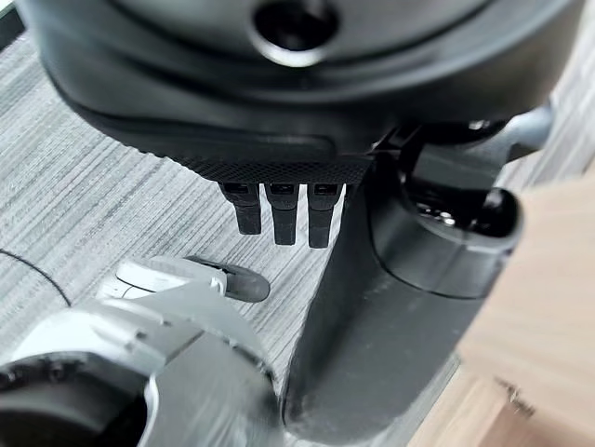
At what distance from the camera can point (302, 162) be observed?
0.071 metres

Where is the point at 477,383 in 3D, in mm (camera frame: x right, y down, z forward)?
(355, 317, 601)

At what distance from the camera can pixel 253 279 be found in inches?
20.57

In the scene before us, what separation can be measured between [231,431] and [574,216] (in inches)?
14.22

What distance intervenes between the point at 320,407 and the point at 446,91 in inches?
3.17

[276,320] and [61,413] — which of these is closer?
[61,413]

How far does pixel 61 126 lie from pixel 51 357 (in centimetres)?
55.3

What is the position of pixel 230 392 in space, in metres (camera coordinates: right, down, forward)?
(-0.036, 0.071, 0.127)

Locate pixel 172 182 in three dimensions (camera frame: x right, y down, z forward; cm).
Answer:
(-24.9, -9.4, 50.8)

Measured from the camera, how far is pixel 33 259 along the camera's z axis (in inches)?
18.42

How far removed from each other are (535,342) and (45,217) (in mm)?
817

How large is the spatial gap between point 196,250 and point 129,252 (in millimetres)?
110

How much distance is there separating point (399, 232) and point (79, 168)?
0.601 metres

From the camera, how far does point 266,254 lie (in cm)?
54.8

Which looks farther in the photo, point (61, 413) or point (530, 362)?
point (530, 362)

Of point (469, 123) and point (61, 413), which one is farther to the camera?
point (61, 413)

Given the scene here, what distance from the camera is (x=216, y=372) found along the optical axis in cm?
12.7

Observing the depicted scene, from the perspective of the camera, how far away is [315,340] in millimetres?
71

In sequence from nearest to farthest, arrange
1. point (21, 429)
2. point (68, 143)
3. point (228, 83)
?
point (228, 83) → point (21, 429) → point (68, 143)

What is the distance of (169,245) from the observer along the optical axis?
0.507m

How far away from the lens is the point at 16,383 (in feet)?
0.254

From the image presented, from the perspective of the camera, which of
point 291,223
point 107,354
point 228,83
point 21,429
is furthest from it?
point 291,223

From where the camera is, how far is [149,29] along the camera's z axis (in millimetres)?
40
